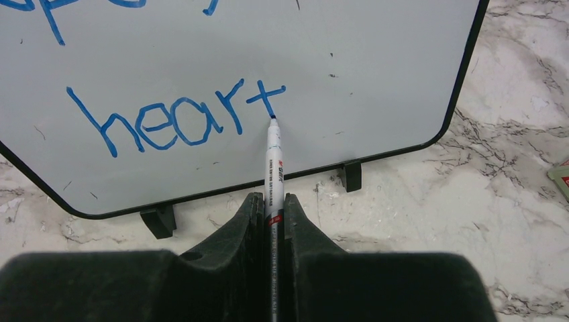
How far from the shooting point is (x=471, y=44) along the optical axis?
0.585ft

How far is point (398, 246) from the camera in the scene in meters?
0.249

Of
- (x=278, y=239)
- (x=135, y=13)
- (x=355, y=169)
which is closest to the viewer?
(x=278, y=239)

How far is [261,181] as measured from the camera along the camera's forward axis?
231 mm

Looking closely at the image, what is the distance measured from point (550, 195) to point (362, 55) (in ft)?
0.756

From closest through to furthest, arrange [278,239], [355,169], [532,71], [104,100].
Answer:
1. [278,239]
2. [104,100]
3. [355,169]
4. [532,71]

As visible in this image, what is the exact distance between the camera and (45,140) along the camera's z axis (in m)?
0.173

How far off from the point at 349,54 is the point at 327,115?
1.69 inches

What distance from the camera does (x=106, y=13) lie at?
13.4cm

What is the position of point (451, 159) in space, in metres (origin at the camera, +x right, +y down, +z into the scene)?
(0.150, -0.003, 0.263)

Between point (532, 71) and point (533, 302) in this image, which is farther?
point (532, 71)

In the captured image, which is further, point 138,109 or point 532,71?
point 532,71

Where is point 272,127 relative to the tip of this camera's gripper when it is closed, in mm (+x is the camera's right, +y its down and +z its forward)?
(-4, -41, 32)

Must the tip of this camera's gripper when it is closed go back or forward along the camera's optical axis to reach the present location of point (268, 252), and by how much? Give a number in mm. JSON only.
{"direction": "back", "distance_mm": 63}

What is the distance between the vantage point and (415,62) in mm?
181

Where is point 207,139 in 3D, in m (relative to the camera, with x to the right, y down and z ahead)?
(-0.053, -0.015, 0.194)

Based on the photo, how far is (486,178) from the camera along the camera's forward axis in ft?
0.854

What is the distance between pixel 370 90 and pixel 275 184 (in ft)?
0.306

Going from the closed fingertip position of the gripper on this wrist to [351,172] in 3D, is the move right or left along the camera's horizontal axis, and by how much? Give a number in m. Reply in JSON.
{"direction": "right", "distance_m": 0.058}

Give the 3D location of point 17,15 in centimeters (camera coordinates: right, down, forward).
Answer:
(-11.9, -6.5, 12.8)

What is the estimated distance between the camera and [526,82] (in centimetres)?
27.8

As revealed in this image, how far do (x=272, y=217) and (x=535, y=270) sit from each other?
27.0cm

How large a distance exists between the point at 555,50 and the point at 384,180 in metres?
0.220

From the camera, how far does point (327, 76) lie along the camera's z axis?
0.581 feet

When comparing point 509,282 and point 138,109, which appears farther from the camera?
point 509,282

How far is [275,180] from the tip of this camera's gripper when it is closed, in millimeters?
10

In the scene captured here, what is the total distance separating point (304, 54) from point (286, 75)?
16 mm
